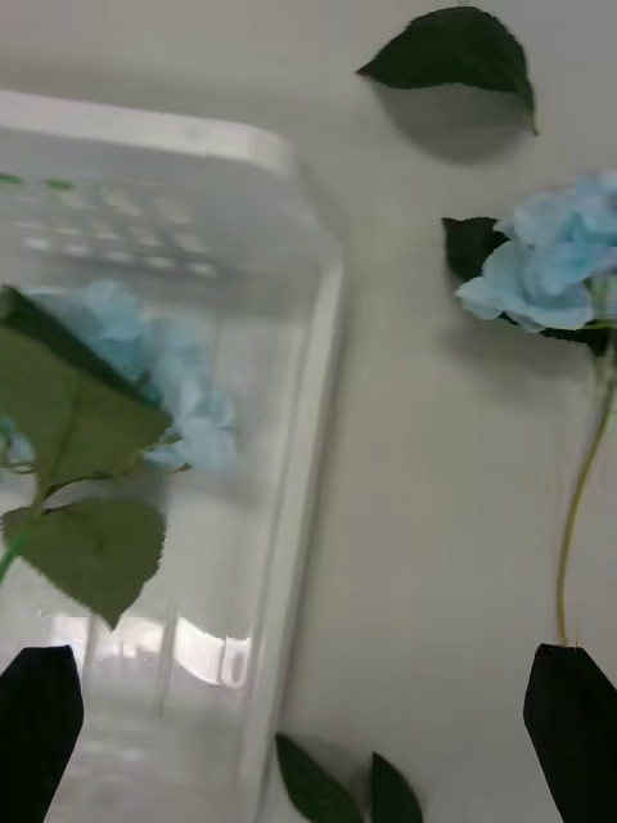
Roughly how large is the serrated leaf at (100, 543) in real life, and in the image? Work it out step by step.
Physical span: about 6.9 cm
Endpoints: (55, 509), (148, 579)
Span in pixels = sqrt((148 - 55)^2 + (579 - 509)^2) = 116 px
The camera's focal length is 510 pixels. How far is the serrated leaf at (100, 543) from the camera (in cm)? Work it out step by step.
Distance from the camera = focal length * physical span / span in pixels = 510 * 6.9 / 116 = 30.3 cm
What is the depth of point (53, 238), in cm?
28.5
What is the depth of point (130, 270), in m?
0.30
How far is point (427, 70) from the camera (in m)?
0.28
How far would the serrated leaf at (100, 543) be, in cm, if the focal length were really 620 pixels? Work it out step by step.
Distance from the camera = focal length * physical span / span in pixels = 620 * 6.9 / 116 = 36.9 cm
